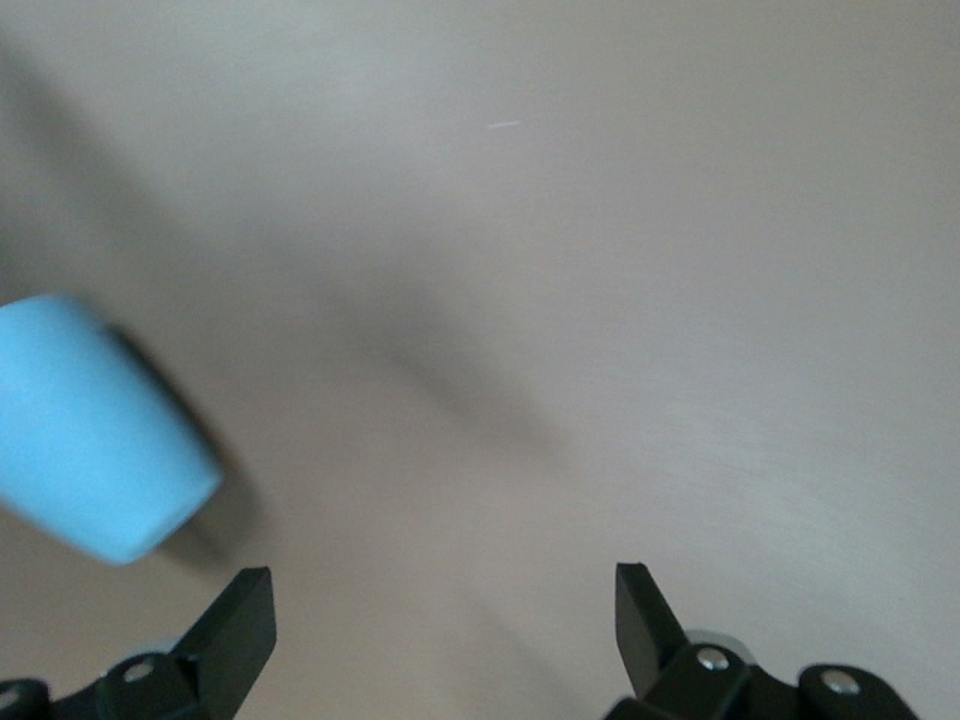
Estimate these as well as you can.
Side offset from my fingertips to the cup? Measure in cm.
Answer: 14.5 cm to the left.
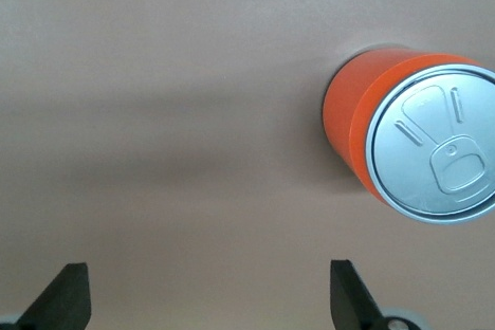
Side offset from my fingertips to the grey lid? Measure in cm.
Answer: 22.3 cm to the right.
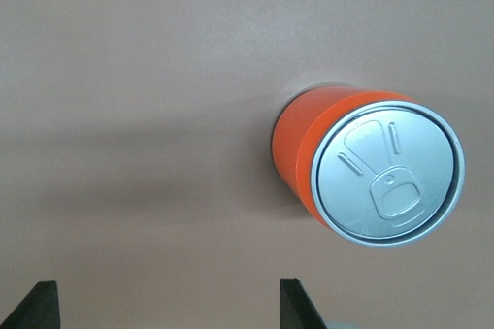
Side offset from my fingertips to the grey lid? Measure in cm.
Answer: 22.2 cm to the right.
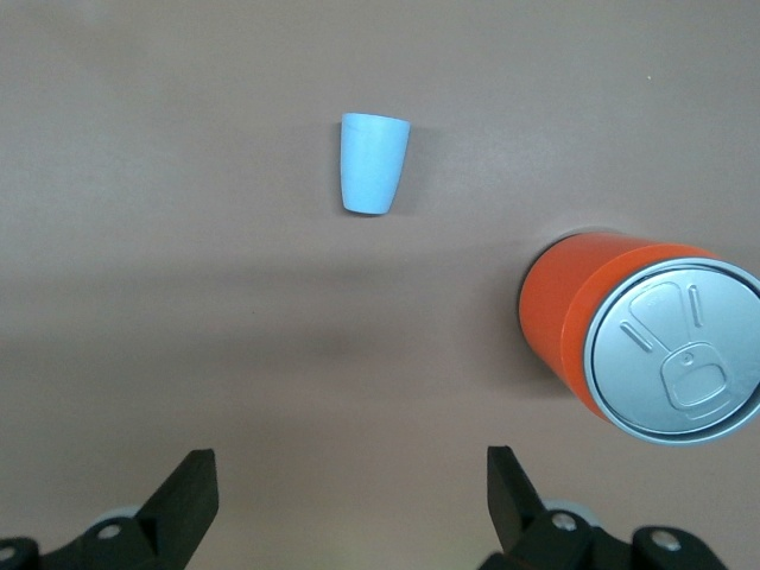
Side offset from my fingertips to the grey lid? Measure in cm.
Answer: 25.6 cm to the right.
